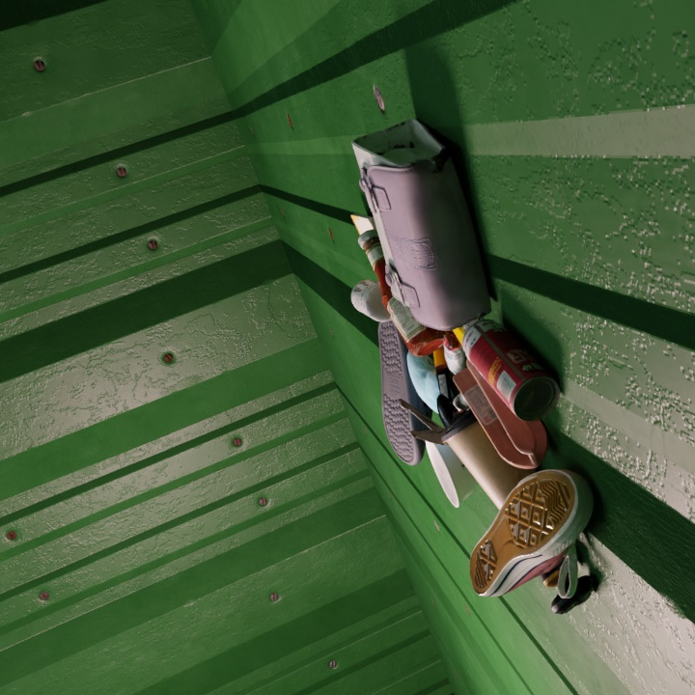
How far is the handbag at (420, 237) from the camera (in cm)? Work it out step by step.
Edges: (392, 125), (454, 328)
True size across the view ~ 23.3 cm
Apparent size = sqrt((454 - 392)**2 + (328 - 125)**2) = 212 px
Focal length ~ 890 px
Distance = focal length * true size / apparent size = 890 * 23.3 / 212 = 97.8 cm
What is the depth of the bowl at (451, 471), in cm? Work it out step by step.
Edges: (427, 442), (466, 498)
True size across the view ~ 10.5 cm
Apparent size = sqrt((466 - 427)**2 + (498 - 442)**2) = 68 px
Distance = focal length * true size / apparent size = 890 * 10.5 / 68 = 137.4 cm
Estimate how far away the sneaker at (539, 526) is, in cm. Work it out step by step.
Edges: (562, 469), (563, 598)
True size across the view ~ 14.5 cm
Apparent size = sqrt((563 - 562)**2 + (598 - 469)**2) = 129 px
Distance = focal length * true size / apparent size = 890 * 14.5 / 129 = 100.0 cm
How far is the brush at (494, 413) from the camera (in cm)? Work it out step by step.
Edges: (453, 378), (547, 450)
True size across the view ~ 13.3 cm
Apparent size = sqrt((547 - 453)**2 + (450 - 378)**2) = 118 px
Distance = focal length * true size / apparent size = 890 * 13.3 / 118 = 100.3 cm
